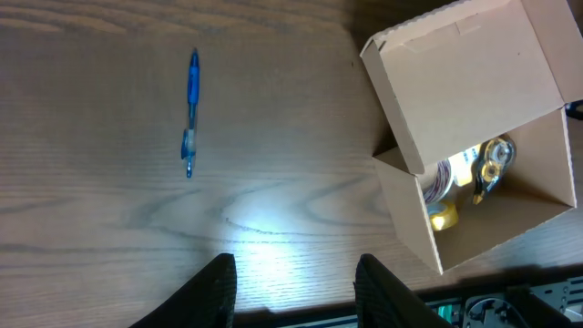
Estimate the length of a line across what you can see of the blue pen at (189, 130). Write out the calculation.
Actual size ~ 14.6 cm
Edge pixels: (187, 177), (194, 50)
Size in the image = sqrt((194 - 187)**2 + (177 - 50)**2) = 127 px
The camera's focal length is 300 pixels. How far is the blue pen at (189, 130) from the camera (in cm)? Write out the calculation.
Distance = focal length * actual size / size in the image = 300 * 14.6 / 127 = 34.5 cm
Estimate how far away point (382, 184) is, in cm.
40.8
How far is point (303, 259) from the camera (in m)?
0.416
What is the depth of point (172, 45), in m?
0.325
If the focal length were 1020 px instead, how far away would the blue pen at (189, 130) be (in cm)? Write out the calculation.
Distance = focal length * actual size / size in the image = 1020 * 14.6 / 127 = 117.3 cm
